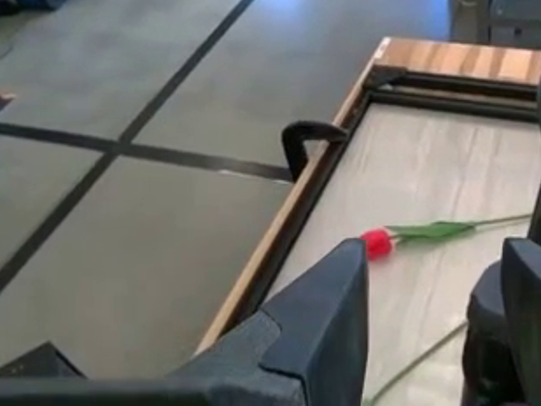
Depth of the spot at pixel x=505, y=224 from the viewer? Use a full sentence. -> From the viewpoint of this photo, the spot at pixel x=505, y=224 is 0.68 metres away.
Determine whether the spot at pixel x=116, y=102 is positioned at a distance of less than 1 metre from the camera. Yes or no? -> no
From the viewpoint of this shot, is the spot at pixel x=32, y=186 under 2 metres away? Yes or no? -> no
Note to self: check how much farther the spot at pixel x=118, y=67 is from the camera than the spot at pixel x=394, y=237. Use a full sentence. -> Behind the spot at pixel x=394, y=237, at a greater camera distance, sits the spot at pixel x=118, y=67, by 2.31 metres.
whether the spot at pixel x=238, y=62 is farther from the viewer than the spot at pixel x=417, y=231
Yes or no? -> yes
